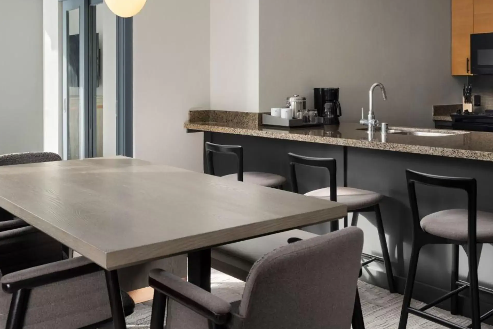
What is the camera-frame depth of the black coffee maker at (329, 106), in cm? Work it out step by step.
Edges: (327, 87), (327, 124)
Real size across the view ≈ 29.1 cm
Size in pixels = 124 - 87 = 37 px
Focal length ≈ 570 px
Distance from the camera = focal length · real size / size in pixels = 570 · 29.1 / 37 = 448.3 cm
